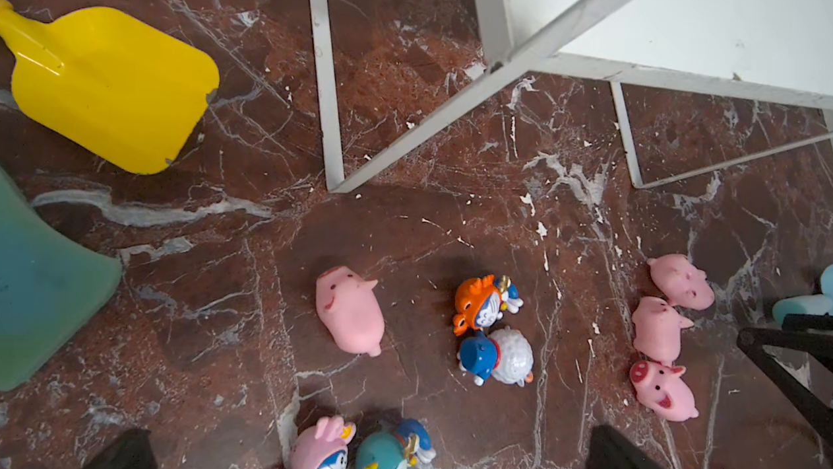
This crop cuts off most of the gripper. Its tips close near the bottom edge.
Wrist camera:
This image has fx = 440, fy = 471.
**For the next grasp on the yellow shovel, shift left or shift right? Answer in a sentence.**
It's left for the yellow shovel.

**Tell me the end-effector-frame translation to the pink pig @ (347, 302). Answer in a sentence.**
The gripper should go 0.9 centimetres to the left, 6.5 centimetres down and 12.9 centimetres forward.

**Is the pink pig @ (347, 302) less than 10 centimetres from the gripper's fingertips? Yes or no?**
no

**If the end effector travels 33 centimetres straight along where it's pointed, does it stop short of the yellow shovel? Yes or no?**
no

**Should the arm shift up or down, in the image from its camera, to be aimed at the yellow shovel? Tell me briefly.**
Up, in the image.

